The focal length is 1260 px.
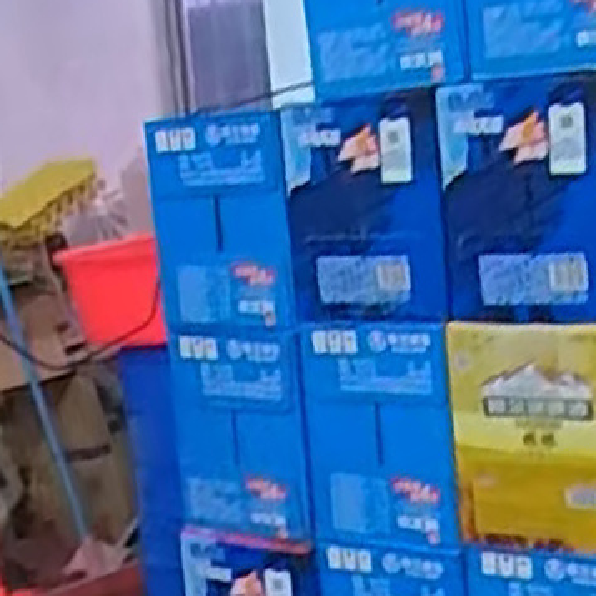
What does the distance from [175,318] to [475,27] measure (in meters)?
0.604

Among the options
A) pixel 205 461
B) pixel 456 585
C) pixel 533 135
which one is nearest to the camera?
pixel 533 135

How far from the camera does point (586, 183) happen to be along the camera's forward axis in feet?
4.600

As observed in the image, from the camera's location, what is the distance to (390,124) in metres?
1.494

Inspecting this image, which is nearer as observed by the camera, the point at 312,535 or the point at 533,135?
the point at 533,135

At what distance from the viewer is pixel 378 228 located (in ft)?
5.158

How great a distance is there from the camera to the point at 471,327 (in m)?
1.479

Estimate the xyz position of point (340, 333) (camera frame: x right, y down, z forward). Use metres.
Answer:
(0.054, 0.046, 1.606)

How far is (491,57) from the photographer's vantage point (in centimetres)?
143.4

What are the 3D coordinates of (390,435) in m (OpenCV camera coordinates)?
(0.118, 0.176, 1.609)

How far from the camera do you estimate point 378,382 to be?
1.593m

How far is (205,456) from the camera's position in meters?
1.791

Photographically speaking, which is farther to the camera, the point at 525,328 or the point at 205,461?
the point at 205,461

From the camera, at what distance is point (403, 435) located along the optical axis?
5.247 ft

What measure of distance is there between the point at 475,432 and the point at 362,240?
279 mm

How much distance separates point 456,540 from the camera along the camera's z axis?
1573 millimetres

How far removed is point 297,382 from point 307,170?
0.285m

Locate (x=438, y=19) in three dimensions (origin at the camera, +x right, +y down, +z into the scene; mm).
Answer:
(164, -325, 1456)

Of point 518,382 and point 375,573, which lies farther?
point 375,573

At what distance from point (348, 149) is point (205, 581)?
0.654 metres

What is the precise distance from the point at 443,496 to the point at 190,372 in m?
0.419

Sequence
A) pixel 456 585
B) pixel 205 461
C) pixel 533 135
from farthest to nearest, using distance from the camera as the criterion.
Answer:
pixel 205 461 > pixel 456 585 > pixel 533 135

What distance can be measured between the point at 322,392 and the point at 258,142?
33.5 centimetres
